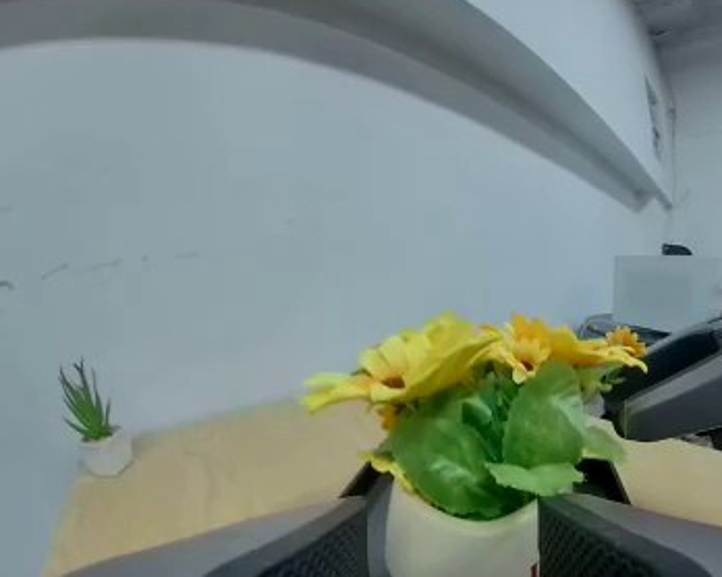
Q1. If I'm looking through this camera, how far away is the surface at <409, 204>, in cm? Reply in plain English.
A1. Measured from the camera, the surface at <409, 204> is 67 centimeters away.

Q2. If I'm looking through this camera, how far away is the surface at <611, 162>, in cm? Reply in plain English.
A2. Measured from the camera, the surface at <611, 162> is 125 centimeters away.

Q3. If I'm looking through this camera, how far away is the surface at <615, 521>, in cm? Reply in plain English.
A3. Measured from the camera, the surface at <615, 521> is 4 centimeters away.

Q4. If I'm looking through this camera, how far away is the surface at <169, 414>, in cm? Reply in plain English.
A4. Measured from the camera, the surface at <169, 414> is 45 centimeters away.

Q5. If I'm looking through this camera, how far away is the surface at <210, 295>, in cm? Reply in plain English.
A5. Measured from the camera, the surface at <210, 295> is 49 centimeters away.

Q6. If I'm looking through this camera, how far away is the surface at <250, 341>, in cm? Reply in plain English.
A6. Measured from the camera, the surface at <250, 341> is 52 centimeters away.

